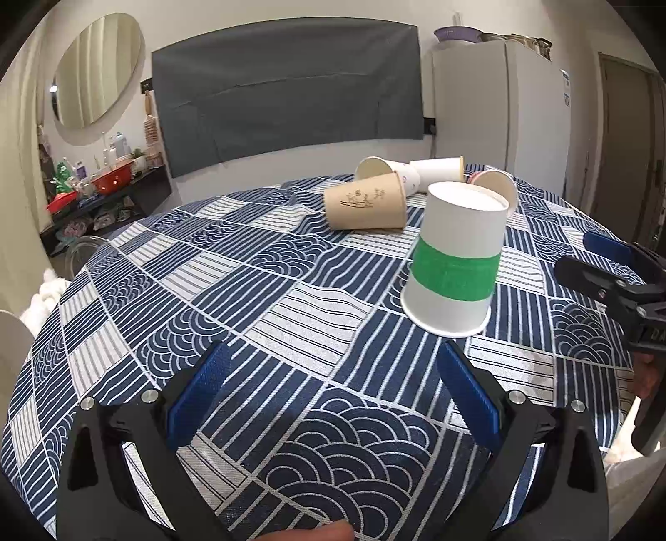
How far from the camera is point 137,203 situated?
0.649 meters

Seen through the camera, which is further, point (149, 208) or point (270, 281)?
point (149, 208)

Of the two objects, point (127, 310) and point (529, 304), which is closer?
point (529, 304)

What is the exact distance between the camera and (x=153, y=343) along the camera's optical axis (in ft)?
0.547

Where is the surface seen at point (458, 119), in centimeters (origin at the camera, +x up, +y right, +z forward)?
(65.0, 54.0, 85.6)

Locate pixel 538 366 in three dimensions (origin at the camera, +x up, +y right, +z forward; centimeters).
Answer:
(-6.5, 14.1, 12.4)

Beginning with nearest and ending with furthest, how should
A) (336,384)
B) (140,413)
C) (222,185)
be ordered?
1. (140,413)
2. (336,384)
3. (222,185)

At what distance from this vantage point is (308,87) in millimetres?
815

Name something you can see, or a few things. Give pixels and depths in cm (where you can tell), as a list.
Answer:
- green band (453, 259)
- blue patterned tablecloth (249, 292): 21.5 cm

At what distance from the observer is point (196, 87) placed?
70.2 centimetres

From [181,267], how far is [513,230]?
42.2cm

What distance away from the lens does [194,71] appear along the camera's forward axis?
65.9 centimetres

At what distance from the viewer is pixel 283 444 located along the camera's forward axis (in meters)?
0.109

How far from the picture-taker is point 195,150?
33.34 inches

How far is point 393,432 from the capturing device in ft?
0.363

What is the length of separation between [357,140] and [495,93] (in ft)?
2.014

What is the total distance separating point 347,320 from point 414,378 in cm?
6.5

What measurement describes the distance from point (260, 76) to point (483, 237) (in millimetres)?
1027
